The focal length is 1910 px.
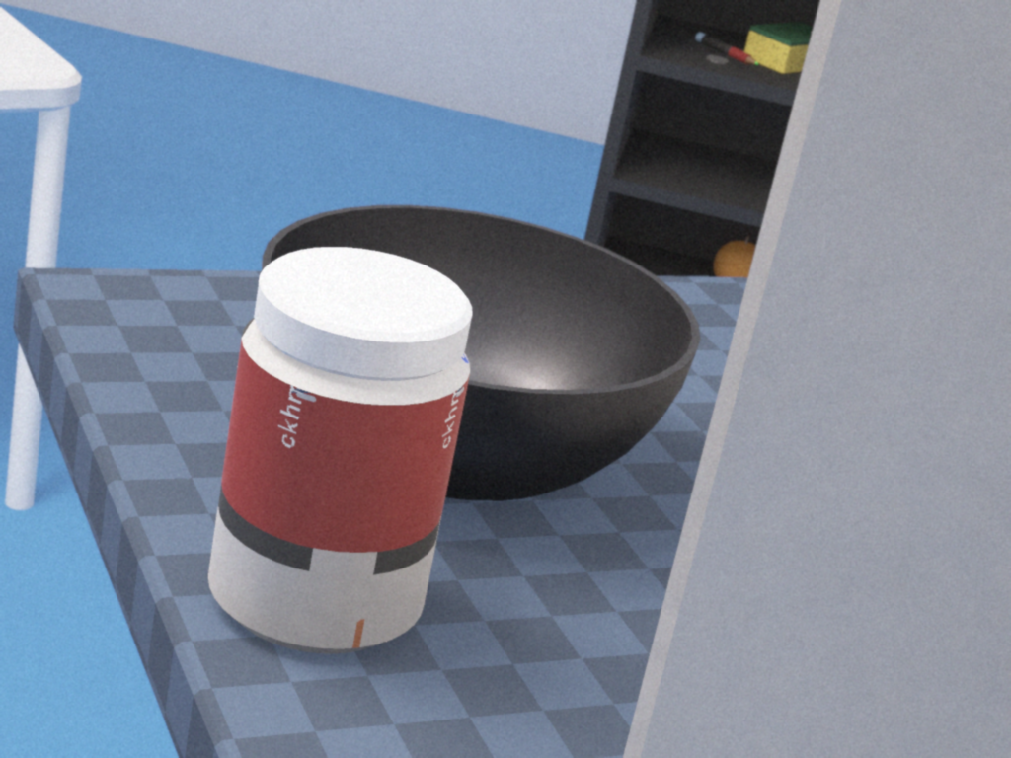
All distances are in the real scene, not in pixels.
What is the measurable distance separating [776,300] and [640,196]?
77.50 inches

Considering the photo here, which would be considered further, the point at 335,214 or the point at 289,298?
the point at 335,214

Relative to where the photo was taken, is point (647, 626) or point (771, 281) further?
point (647, 626)

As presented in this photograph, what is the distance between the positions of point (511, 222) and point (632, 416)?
136 mm

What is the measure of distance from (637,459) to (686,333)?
64 mm

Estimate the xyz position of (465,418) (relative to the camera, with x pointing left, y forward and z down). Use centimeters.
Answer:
(1.3, 60.7, 1.3)

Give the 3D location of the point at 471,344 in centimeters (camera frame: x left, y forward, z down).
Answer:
(1.3, 74.0, -1.3)

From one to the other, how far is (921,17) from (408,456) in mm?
286

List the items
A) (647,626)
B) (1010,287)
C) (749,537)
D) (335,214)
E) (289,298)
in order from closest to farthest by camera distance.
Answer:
1. (1010,287)
2. (749,537)
3. (289,298)
4. (647,626)
5. (335,214)

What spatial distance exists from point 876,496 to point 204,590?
321 millimetres

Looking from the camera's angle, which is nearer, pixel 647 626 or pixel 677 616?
pixel 677 616

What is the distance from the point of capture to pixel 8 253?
8.236ft

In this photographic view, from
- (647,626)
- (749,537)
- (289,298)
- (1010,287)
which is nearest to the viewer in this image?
(1010,287)

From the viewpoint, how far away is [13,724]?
1.639 meters

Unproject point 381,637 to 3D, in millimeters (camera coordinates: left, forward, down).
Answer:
(37, 567, 76)

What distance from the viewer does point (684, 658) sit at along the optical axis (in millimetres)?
328

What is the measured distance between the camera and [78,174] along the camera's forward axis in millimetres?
2806

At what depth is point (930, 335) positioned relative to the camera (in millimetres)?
295

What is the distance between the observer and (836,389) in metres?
0.303

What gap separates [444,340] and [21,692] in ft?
4.111

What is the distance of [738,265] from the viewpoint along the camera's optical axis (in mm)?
2373

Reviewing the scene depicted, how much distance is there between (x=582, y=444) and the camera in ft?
2.051

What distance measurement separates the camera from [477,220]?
738 mm
